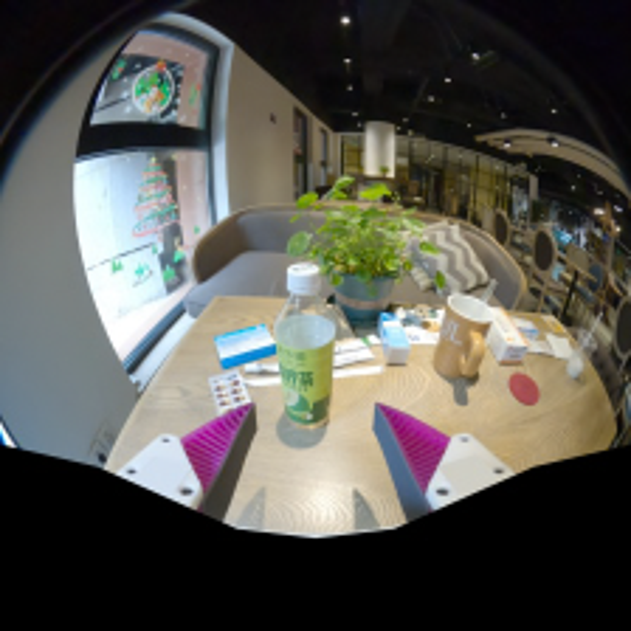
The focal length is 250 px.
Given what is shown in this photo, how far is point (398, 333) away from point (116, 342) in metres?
1.131

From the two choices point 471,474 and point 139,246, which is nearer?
point 471,474

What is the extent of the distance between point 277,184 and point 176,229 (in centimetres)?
170.9

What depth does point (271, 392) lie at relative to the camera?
0.366 metres

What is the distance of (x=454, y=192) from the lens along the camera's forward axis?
4.867 meters

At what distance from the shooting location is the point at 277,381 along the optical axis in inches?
15.20

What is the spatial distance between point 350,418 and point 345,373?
0.092 meters

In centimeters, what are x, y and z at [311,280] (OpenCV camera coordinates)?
(-0.5, -3.0, 22.0)

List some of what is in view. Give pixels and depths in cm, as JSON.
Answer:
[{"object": "counter", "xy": [170, 395], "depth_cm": 34.2}, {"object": "bottle", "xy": [305, 353], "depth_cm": 23.8}]

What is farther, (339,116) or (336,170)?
(336,170)

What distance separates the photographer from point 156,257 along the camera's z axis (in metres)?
1.070

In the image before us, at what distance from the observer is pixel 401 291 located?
1.163m

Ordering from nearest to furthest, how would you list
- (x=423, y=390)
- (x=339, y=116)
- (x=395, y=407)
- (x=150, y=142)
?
(x=395, y=407) → (x=423, y=390) → (x=150, y=142) → (x=339, y=116)

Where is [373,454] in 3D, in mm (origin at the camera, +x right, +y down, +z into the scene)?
(72, 181, 273)

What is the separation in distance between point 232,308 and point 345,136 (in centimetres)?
624.1

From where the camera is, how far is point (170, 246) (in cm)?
117.6

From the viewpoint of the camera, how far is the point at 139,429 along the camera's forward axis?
0.891 feet

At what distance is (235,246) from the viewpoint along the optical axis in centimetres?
144.4
